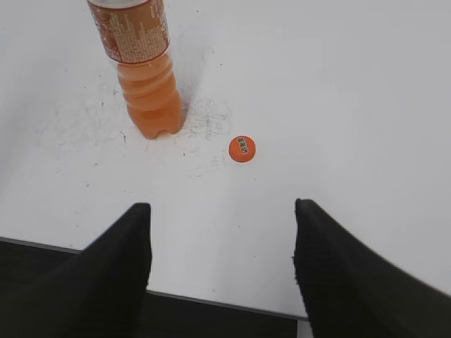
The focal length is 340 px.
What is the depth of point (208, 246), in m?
0.32
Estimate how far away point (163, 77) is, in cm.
32.7
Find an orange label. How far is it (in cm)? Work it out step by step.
Position in the image: (134, 32)
Edge pixels: (100, 32), (167, 31)
Size in the image = sqrt((167 - 100)^2 + (32 - 31)^2) = 67 px
Actual size ≈ 5.3 cm
Depth = focal length * actual size / size in the image = 340 * 5.3 / 67 = 26.9 cm
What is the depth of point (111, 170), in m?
0.37
